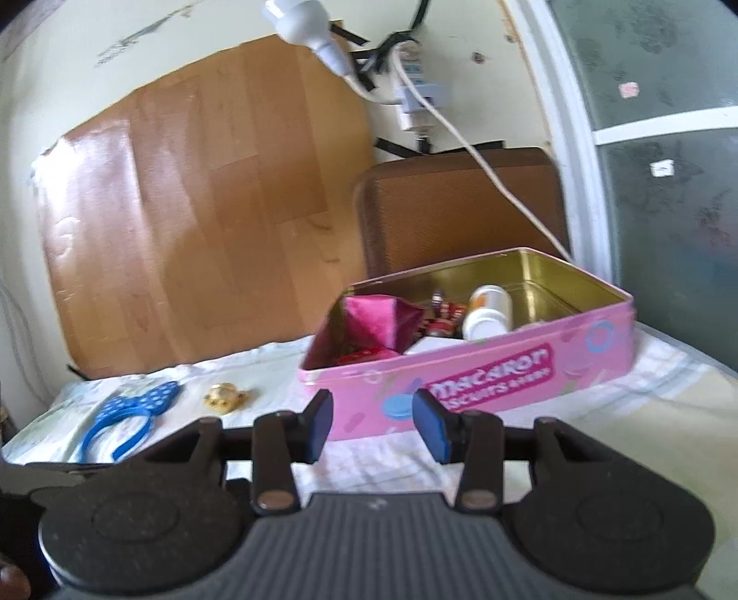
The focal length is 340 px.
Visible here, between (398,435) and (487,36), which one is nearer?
(398,435)

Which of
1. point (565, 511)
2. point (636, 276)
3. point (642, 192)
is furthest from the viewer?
point (636, 276)

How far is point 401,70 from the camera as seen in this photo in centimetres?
38.8

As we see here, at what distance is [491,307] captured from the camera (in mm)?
354

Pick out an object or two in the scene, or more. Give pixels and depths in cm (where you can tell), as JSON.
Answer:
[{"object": "toy", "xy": [225, 395], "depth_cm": 37.3}, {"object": "wood panel", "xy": [208, 207], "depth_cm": 49.1}, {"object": "tin", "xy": [484, 373], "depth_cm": 25.3}, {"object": "white cord", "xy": [484, 161]}]

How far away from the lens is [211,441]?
7.6cm

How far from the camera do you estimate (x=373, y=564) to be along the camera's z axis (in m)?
0.041

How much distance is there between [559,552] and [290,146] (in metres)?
0.555

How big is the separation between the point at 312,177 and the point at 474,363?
39.2 cm

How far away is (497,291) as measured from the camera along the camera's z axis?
0.393 m

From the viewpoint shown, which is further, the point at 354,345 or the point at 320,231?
the point at 320,231

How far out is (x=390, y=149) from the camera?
0.504 metres

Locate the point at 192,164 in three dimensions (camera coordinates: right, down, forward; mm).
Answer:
(-304, -252, 467)

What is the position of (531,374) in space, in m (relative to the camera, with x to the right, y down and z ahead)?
(0.123, 0.045, 0.252)

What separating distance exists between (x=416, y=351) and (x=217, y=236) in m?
0.378

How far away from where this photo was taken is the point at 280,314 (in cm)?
57.0

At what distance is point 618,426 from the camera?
0.195 metres

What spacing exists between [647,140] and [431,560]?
0.517 m
